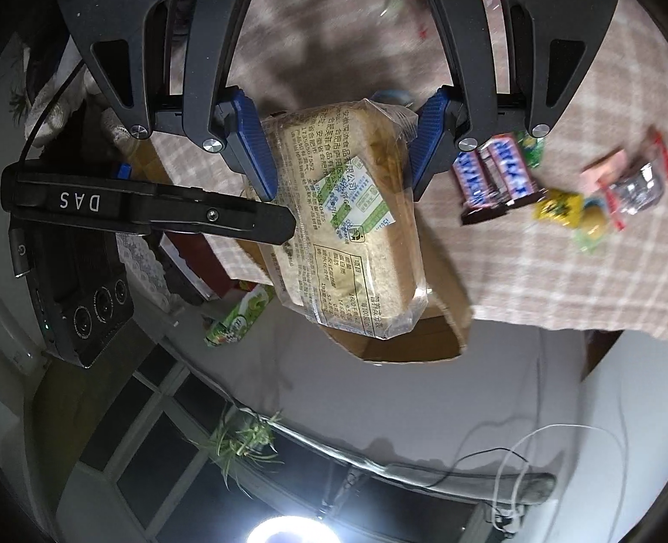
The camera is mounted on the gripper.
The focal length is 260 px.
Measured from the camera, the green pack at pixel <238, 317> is eighty-nine centimetres away.
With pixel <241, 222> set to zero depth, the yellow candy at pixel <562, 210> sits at three centimetres.
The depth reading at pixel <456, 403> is fifty-two centimetres.
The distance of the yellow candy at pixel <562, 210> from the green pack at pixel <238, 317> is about ninety-three centimetres.
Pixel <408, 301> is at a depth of twelve centimetres.
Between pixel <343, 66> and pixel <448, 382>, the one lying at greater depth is pixel <448, 382>.
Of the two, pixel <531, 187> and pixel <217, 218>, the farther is pixel <531, 187>.
